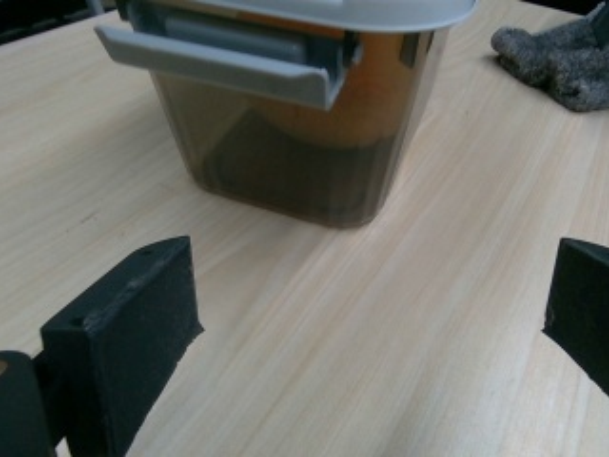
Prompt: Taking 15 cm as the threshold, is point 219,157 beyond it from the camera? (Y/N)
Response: Y

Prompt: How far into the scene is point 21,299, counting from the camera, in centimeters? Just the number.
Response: 20.7

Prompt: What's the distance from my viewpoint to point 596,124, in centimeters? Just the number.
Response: 32.3

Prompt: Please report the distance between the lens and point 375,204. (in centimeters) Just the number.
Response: 23.1

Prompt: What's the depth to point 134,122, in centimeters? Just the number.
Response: 31.3

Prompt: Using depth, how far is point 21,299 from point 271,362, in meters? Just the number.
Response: 0.125

